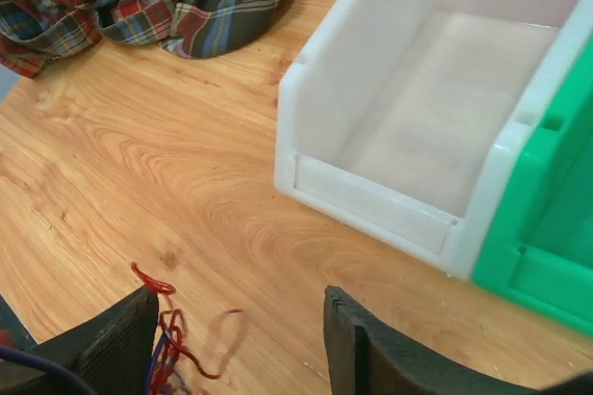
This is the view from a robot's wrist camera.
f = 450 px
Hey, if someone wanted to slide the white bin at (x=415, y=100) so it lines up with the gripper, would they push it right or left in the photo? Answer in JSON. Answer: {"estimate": "left"}
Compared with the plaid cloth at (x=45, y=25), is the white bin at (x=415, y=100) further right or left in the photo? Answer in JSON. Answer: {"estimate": "right"}
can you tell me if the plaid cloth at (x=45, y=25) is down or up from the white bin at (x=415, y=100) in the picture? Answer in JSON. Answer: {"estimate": "up"}
